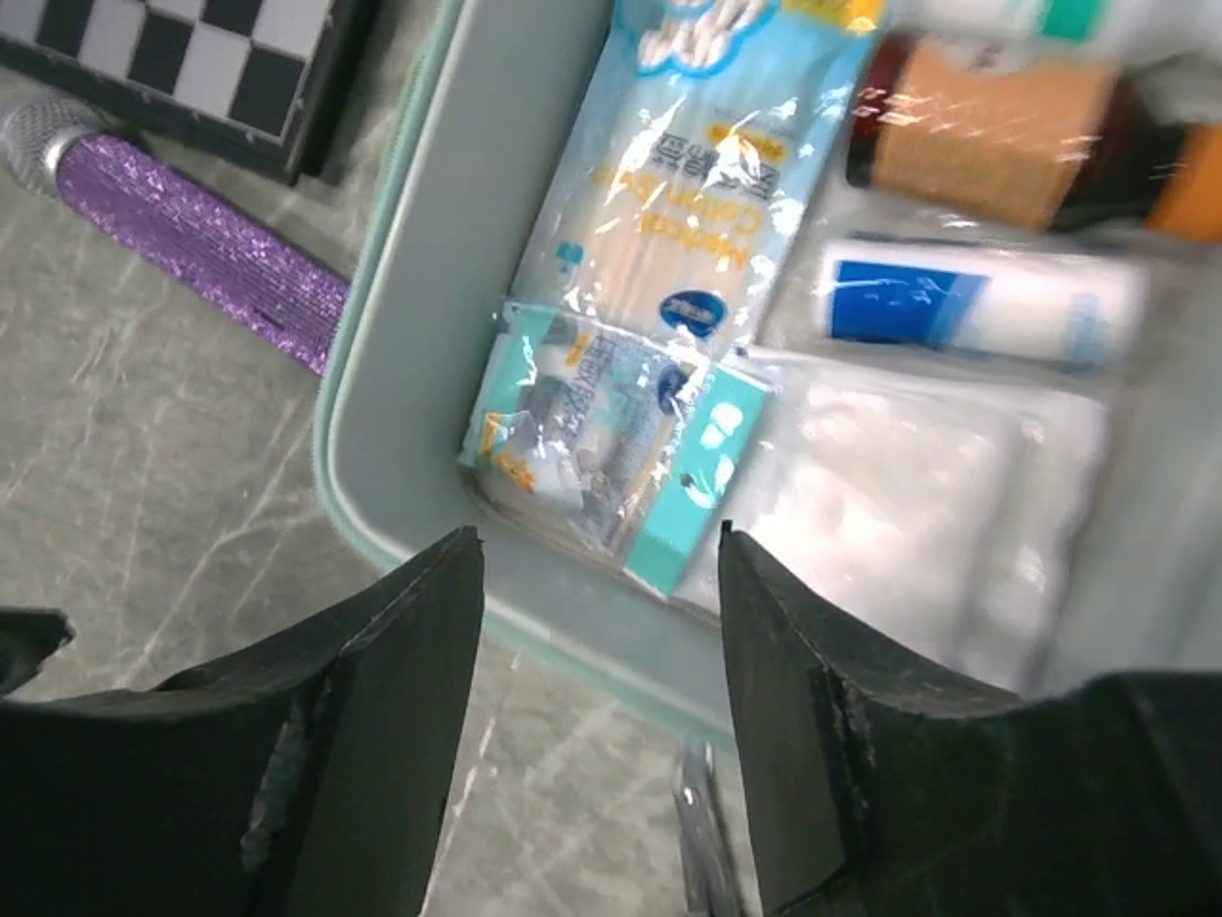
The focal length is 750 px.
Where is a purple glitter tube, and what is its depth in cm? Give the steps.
Position in the image: (231, 258)
Opposite edges: (179, 280), (229, 205)
Span in the image = sqrt((229 - 179)^2 + (280 - 205)^2) = 90 px
Real span: about 3.8 cm
Distance from the camera = focal length * real span / span in the image = 750 * 3.8 / 90 = 31.7 cm
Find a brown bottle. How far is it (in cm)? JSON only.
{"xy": [1003, 134], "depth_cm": 19.4}
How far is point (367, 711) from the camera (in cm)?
8.5
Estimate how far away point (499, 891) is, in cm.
29.5
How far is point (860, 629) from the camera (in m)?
0.094
